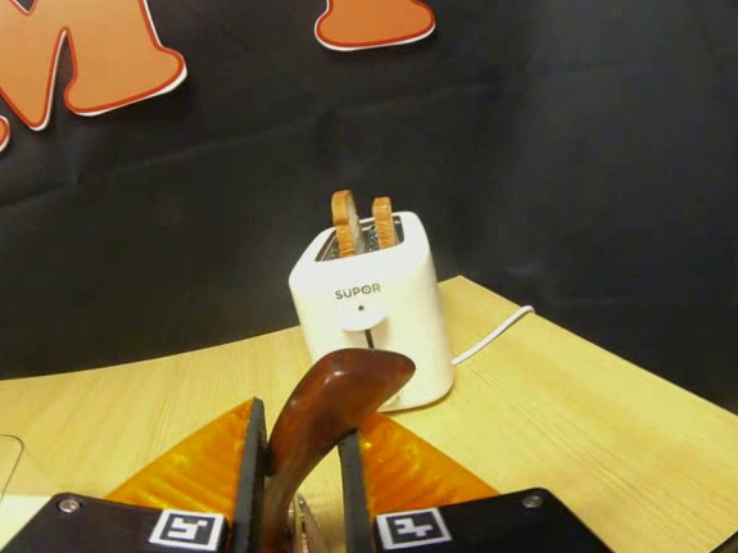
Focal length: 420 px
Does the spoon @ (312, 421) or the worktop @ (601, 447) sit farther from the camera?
The worktop, by depth.
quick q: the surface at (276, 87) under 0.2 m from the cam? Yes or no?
no
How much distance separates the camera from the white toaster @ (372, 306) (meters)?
0.323 m, roughly.
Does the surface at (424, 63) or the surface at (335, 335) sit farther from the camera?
The surface at (424, 63) is deeper.
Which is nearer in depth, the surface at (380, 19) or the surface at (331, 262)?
The surface at (331, 262) is nearer.
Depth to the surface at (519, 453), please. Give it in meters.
0.283 m from the camera.
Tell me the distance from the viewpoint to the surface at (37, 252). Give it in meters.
Roughly 0.413 m from the viewpoint.
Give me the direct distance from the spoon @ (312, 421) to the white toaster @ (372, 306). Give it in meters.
Looks like 0.208 m.
